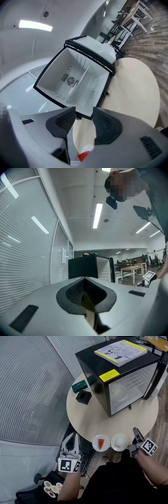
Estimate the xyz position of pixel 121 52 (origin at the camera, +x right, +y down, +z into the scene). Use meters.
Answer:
(1.713, -1.441, 1.739)

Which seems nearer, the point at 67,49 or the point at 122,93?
the point at 122,93

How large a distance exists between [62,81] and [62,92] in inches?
4.21

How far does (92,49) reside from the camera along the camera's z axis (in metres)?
0.333

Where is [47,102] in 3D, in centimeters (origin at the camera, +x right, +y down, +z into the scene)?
(-70.7, 37.0, 81.2)

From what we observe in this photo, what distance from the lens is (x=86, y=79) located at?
0.567 meters

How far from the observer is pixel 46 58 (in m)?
1.777

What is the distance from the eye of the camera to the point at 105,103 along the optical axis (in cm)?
32.1

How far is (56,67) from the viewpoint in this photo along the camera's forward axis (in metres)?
0.371

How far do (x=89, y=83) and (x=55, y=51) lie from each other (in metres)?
3.187

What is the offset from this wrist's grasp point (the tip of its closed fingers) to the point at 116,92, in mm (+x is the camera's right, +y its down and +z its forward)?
(211, 1, 173)

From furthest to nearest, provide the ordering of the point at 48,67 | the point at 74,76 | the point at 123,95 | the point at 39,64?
the point at 39,64
the point at 74,76
the point at 48,67
the point at 123,95

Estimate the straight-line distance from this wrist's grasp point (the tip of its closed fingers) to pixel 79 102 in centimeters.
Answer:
40.9

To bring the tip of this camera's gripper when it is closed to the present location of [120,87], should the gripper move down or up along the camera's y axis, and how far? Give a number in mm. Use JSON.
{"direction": "up", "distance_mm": 31}

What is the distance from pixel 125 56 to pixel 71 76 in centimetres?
215.7

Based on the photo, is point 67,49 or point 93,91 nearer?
point 67,49

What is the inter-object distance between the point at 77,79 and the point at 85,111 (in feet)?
1.104

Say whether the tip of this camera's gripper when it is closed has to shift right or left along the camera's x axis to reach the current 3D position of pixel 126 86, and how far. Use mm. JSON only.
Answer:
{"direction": "right", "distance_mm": 242}

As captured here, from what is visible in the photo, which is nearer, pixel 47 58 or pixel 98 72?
pixel 98 72

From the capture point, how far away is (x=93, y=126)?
0.935ft

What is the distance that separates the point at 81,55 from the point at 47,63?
6.394 feet

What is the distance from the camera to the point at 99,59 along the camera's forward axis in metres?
0.345

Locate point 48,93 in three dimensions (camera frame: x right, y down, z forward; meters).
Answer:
(-0.229, 0.062, 0.284)

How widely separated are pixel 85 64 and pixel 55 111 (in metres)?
0.439

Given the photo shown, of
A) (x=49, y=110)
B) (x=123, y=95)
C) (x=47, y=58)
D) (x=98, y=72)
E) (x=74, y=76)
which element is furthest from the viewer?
(x=47, y=58)

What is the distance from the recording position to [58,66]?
0.382 meters

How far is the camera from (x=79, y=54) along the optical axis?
0.361 meters
